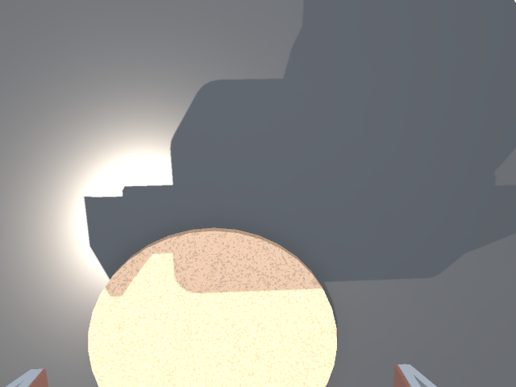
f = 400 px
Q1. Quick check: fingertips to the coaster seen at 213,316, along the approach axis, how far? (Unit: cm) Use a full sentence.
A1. Along the tool axis, the coaster seen at 213,316 sits beyond the tool tip by 4.5 cm.

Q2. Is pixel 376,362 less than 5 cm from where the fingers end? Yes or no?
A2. No

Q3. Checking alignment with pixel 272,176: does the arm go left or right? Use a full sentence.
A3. With the gripper as reference, pixel 272,176 sits to the right.

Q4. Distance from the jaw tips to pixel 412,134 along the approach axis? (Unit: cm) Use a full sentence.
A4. Along the tool axis, pixel 412,134 sits beyond the tool tip by 5.0 cm.

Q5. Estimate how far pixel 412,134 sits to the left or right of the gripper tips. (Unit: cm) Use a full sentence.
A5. I need to move sideways to line up with pixel 412,134, and the move is 7.1 cm to the right.

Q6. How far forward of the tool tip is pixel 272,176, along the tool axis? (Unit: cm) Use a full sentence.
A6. To be level with pixel 272,176, the gripper must still advance 4.8 cm.

